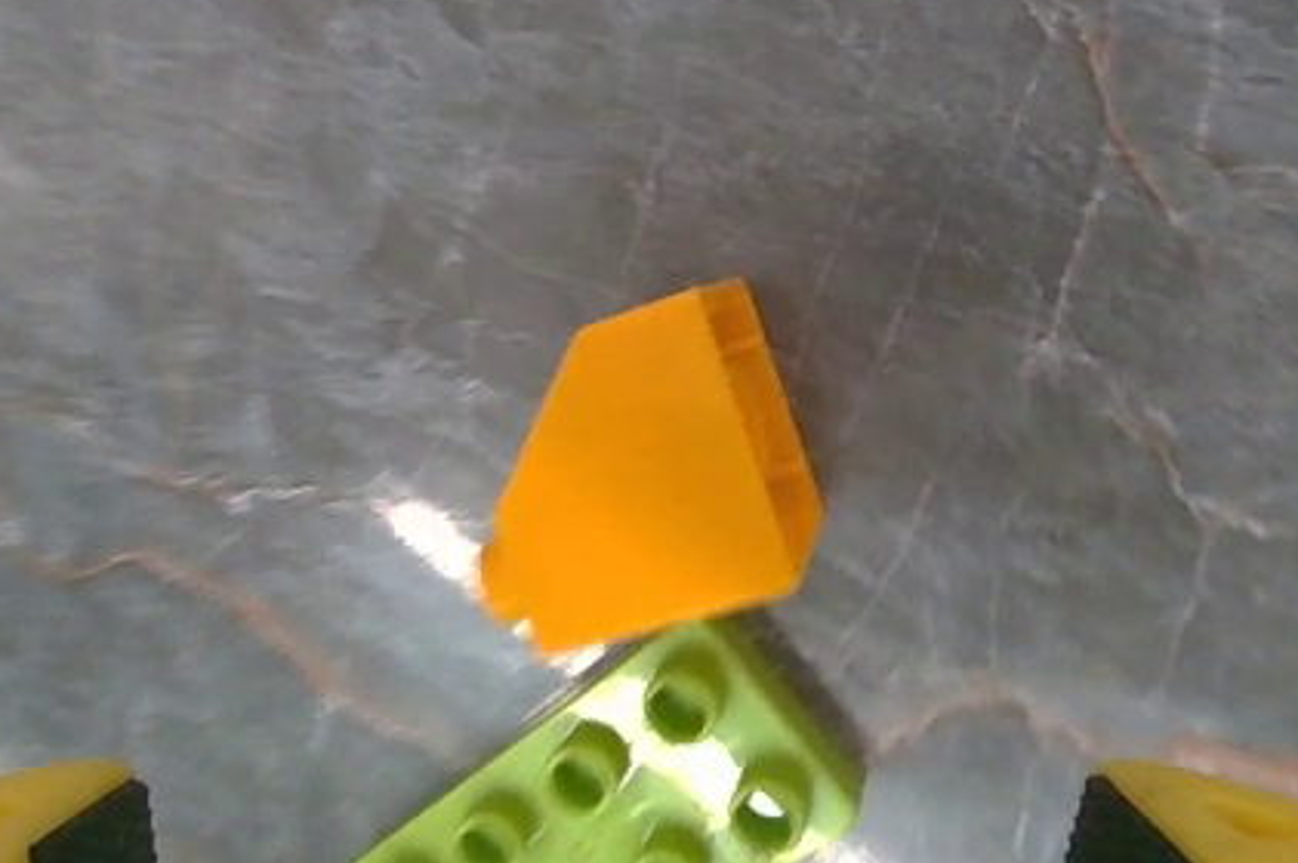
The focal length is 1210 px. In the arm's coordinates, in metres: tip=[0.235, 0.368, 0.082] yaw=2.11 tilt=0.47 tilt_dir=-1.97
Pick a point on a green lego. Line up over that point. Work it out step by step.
Green lego: pixel (608, 855)
Spot straight below the gripper: (738, 623)
Gap right in the picture ≈ -0.016 m
Gap up in the picture ≈ -0.030 m
Picture right, in the arm's axes = (cos(yaw), sin(yaw)) = (cos(2.11), sin(2.11)) = (-0.513, 0.858)
Picture up, in the arm's axes = (-sin(yaw), cos(yaw)) = (-0.858, -0.513)
Move = gap right × picture right + gap up × picture up = -0.016 × (-0.513, 0.858) + (-0.030) × (-0.858, -0.513) = (0.034, 0.002) m
Target = tip + move = (0.235, 0.368) + (0.034, 0.002) = (0.269, 0.370) m
Distance to move = √(0.034² + 0.002²) = 0.034 m
Lined up before the move (within 0.02 m)? 0.034 ≥ 0.02, so no
